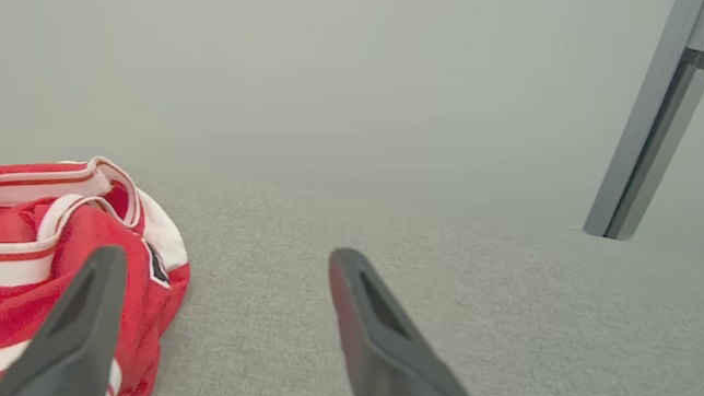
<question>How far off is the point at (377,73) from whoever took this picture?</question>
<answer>74.8 centimeters</answer>
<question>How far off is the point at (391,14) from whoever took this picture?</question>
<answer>71.8 centimeters</answer>
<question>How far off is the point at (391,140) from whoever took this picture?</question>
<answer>78.3 centimeters</answer>
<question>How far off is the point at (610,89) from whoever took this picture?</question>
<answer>73.1 centimeters</answer>
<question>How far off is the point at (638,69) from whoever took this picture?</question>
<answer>72.0 centimeters</answer>
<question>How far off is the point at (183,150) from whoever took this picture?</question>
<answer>82.4 centimeters</answer>
